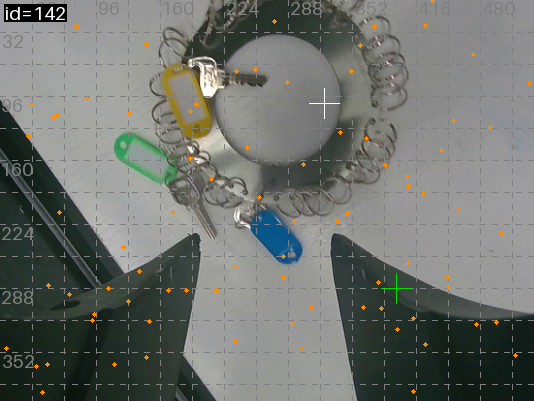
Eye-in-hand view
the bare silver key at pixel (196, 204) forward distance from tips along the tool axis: 74 mm
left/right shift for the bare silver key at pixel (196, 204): left: 52 mm
